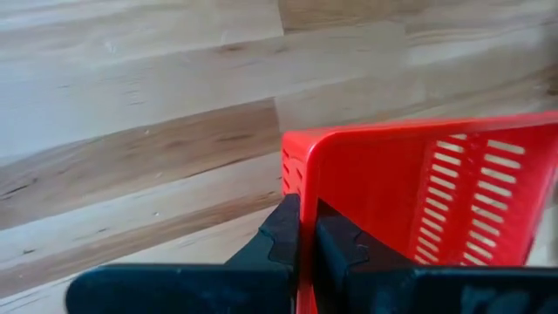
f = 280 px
Prompt: Looking at this photo, what's the depth of point (469, 22)?
(1) 14.3 centimetres
(2) 28.1 centimetres
Response: 2

Prompt: Which one is deeper in the image, point (112, 196) or point (345, 95)?
(1) point (112, 196)
(2) point (345, 95)
Response: 2

Prompt: Find the depth of point (103, 186).
(1) 19.4 centimetres
(2) 29.4 centimetres
Response: 1

